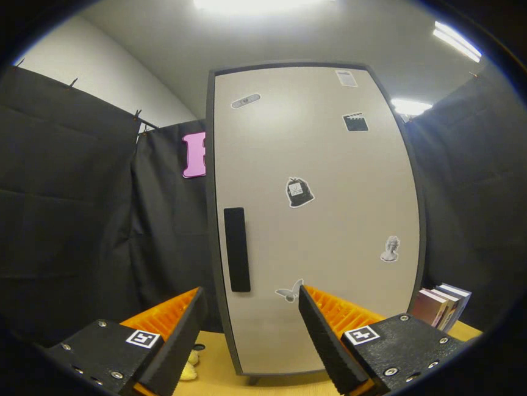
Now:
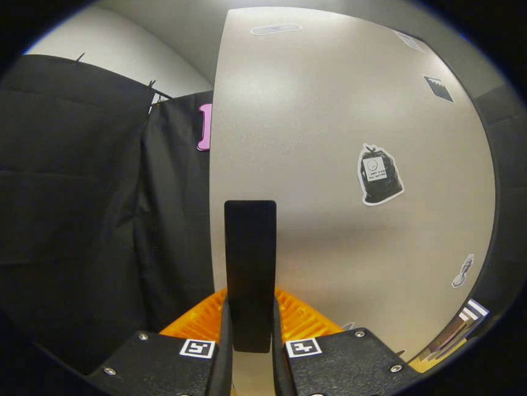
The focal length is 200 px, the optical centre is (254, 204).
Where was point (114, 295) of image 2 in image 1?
[115, 309]
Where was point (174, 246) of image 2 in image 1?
[168, 263]
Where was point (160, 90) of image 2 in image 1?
[146, 119]
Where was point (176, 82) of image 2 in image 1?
[160, 112]
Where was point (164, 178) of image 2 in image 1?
[155, 203]
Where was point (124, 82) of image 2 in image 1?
[114, 111]
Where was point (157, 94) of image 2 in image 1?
[143, 123]
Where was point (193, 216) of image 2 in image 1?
[182, 236]
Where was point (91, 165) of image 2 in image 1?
[90, 190]
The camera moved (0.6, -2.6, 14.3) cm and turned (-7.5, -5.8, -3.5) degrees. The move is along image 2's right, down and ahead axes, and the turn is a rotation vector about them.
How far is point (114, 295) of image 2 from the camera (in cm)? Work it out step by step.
Match in image 1: (115, 309)
Lens distortion: too large to triangulate
Estimated depth ≈ 67.5 cm
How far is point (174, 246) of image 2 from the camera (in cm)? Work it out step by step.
Match in image 1: (168, 263)
Lens distortion: too large to triangulate
Estimated depth ≈ 87.3 cm
